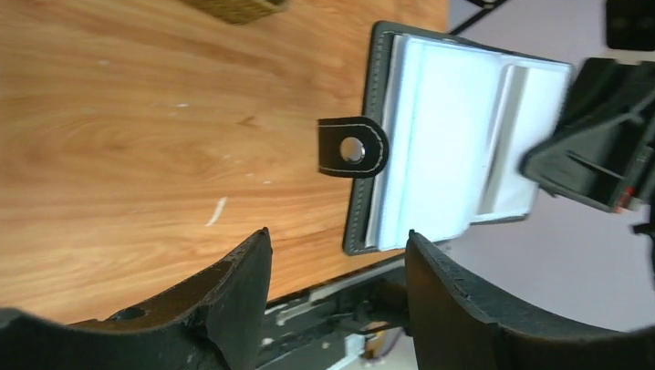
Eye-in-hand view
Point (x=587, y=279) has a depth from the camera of twenty-seven inches.
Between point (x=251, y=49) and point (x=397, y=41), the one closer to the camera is point (x=397, y=41).
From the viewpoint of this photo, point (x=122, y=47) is thirteen inches away.
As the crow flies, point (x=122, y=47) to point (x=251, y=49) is five inches.
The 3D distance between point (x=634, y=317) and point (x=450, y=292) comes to thirty-one inches.
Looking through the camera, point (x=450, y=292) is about three inches away.
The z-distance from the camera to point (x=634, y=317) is twenty-six inches.
